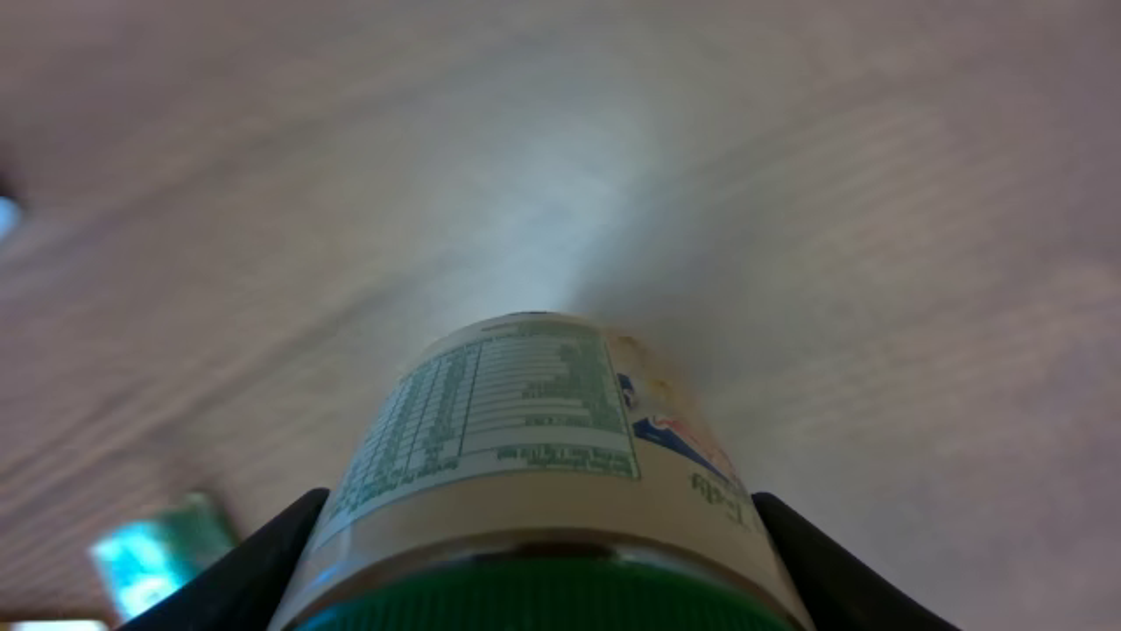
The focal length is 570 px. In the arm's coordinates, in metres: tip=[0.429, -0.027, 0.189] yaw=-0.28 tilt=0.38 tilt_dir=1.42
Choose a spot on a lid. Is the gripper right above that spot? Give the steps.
Lid: pixel (528, 595)
Spot straight below the gripper: (577, 360)
Offset right in the picture ~ 0.000 m
Offset up in the picture ~ 0.009 m (as if seen from straight overhead; perspective puts the point's pixel below the landing spot)
Picture right, in the arm's axes = (cos(yaw), sin(yaw)) = (cos(-0.28), sin(-0.28)) = (0.961, -0.276)
Picture up, in the arm's axes = (-sin(yaw), cos(yaw)) = (0.276, 0.961)
Move = offset right * picture right + offset up * picture up = 0.000 * (0.961, -0.276) + 0.009 * (0.276, 0.961) = (0.002, 0.009) m
New position = tip + move = (0.429, -0.027) + (0.002, 0.009) = (0.431, -0.018) m
Length of the move = sqrt(0.002**2 + 0.009**2) = 0.009 m
Lined up (within 0.02 m)? 0.009 < 0.02, so yes
